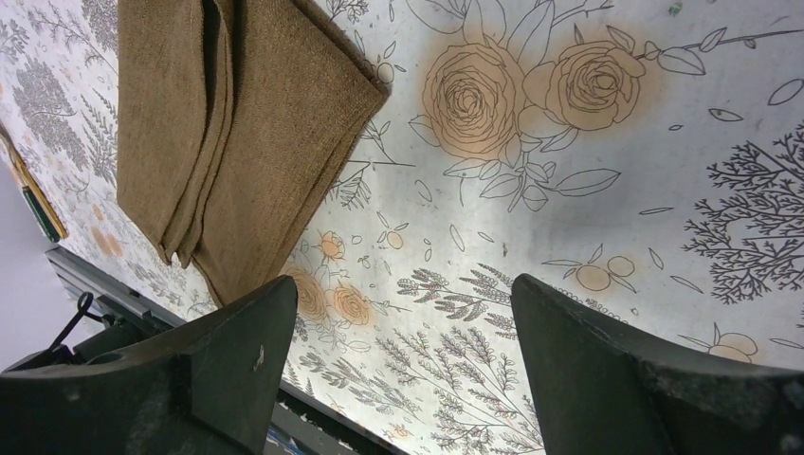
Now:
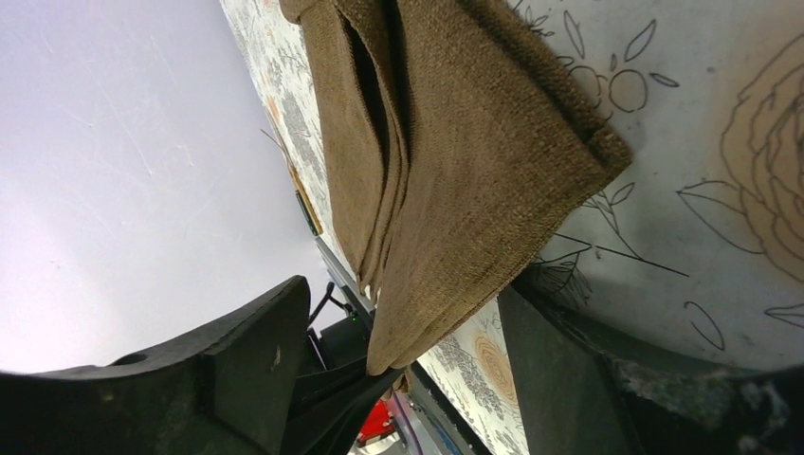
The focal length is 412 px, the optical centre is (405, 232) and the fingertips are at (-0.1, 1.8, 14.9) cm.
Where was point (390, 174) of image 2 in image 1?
[210, 132]
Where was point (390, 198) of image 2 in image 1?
[208, 154]
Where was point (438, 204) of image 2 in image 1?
[280, 136]
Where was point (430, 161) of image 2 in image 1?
[261, 111]
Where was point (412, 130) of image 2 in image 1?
[240, 90]
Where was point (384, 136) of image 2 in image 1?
[211, 95]
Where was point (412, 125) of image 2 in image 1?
[240, 86]
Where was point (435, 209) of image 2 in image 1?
[278, 140]
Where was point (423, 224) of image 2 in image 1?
[271, 152]
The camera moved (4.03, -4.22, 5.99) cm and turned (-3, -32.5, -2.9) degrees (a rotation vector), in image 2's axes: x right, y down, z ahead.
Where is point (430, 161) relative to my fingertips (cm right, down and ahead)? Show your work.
In image 1: (261, 111)
Lens distortion: small
Without the rotation = (261, 111) rotated by (3, 32.5, 2.9) degrees = (508, 89)
Shift in x = 508 − 430 = 78 px
Pixels from centre = 508 − 405 = 103 px
Depth = (focal length × move right − pixels from centre × move ahead) / shift = (412 × 4.03 − 103 × 5.99) / 78 = (1660.36 − 616.97) / 78 = 1043.39 / 78 = 13.4 cm
Right of the camera = (x − centre x) × depth / focal length = (430 − 405) × 13.4 / 412 = 0.8 cm
Down from the camera = (y − centre y) × depth / focal length = (161 − 232) × 13.4 / 412 = -2.3 cm
Offset = (right, down, depth) − fingertips = (0.8, -2.3, 13.4) − (-0.1, 1.8, 14.9) = (0.9, -4.1, -1.5) cm
Would the fingertips close on that exact spot? no
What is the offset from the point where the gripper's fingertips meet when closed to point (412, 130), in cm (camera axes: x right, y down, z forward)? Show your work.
In image 1: (240, 90)
Lens distortion: small
Without the rotation = (240, 90) rotated by (3, 32.5, 2.9) degrees = (490, 71)
Shift in x = 490 − 412 = 78 px
Pixels from centre = 490 − 405 = 85 px
Depth = (focal length × move right − pixels from centre × move ahead) / shift = (412 × 4.03 − 85 × 5.99) / 78 = (1660.36 − 509.15) / 78 = 1151.21 / 78 = 14.8 cm
Right of the camera = (x − centre x) × depth / focal length = (412 − 405) × 14.8 / 412 = 0.3 cm
Down from the camera = (y − centre y) × depth / focal length = (130 − 232) × 14.8 / 412 = -3.7 cm
Offset = (right, down, depth) − fingertips = (0.3, -3.7, 14.8) − (-0.1, 1.8, 14.9) = (0.4, -5.5, -0.1) cm
Would the fingertips close on that exact spot? no
